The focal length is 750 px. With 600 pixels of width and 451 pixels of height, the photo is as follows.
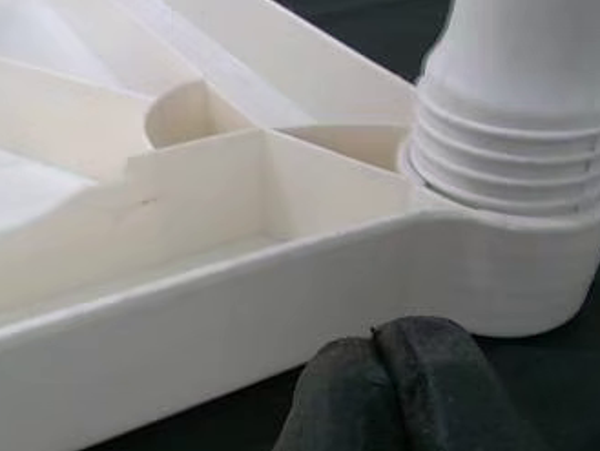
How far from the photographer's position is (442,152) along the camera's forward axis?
0.167m

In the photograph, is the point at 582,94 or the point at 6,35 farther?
the point at 6,35

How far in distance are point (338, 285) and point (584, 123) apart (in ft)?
0.202

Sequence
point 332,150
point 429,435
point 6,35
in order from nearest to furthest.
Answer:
1. point 429,435
2. point 332,150
3. point 6,35

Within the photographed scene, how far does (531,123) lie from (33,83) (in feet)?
0.509

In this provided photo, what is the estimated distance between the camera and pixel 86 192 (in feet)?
0.580

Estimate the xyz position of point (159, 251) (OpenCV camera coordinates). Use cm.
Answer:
(-3.6, 0.7, 19.2)

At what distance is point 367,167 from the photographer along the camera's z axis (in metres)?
0.180

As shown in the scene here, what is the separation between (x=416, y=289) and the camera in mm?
169

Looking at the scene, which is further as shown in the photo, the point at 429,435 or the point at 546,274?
the point at 546,274

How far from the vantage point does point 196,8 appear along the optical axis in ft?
1.113

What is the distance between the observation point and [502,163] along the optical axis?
159 millimetres

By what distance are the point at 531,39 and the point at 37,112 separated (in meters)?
0.156

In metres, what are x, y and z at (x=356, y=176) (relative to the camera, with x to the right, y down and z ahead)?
(0.014, -0.012, 0.183)

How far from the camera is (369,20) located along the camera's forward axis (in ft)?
1.199

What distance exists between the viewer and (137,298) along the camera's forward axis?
13.7 cm

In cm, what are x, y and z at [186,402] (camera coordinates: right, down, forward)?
(-2.3, 3.7, 15.3)

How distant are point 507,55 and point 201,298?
0.079 metres

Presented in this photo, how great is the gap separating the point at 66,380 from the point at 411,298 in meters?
0.076

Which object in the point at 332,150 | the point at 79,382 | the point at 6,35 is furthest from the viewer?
the point at 6,35

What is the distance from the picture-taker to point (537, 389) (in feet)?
0.529

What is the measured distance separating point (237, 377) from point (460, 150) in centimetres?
6.8

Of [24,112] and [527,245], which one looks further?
[24,112]
